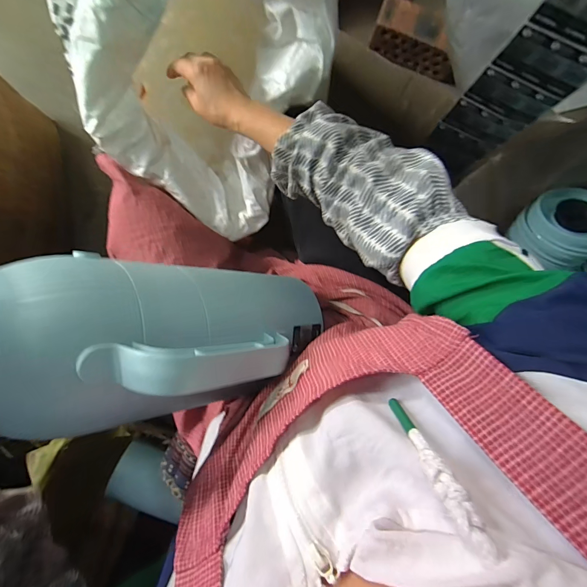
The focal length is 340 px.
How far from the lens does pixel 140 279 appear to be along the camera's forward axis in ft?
0.813

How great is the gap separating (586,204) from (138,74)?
0.760 metres

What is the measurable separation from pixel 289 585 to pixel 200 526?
0.291ft

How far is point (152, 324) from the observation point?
0.237 meters

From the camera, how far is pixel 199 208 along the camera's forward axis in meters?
0.509

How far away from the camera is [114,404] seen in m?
0.226

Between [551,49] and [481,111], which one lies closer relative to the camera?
[551,49]

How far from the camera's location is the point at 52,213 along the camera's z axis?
80.1 cm

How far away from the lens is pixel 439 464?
0.509 ft

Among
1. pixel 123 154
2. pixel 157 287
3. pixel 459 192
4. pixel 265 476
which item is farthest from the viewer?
pixel 459 192

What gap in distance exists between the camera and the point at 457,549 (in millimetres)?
142

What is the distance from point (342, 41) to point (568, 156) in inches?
23.72

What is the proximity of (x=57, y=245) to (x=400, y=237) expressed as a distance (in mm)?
869

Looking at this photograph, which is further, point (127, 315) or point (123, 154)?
point (123, 154)

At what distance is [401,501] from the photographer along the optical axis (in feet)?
0.562

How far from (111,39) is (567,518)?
0.555 metres

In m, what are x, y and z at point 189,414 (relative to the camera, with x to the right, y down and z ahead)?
(-0.144, 0.167, 0.472)

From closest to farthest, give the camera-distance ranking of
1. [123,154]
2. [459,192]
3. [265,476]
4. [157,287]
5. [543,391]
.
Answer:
[543,391] → [265,476] → [157,287] → [123,154] → [459,192]

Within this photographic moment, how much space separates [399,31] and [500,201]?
59.8 centimetres

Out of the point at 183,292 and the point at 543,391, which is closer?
the point at 543,391

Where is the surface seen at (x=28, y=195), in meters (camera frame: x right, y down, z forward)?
(-0.539, -0.200, 0.694)

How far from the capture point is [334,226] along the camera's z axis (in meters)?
0.354

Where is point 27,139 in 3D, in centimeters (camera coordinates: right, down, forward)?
(-55.5, -32.1, 71.4)
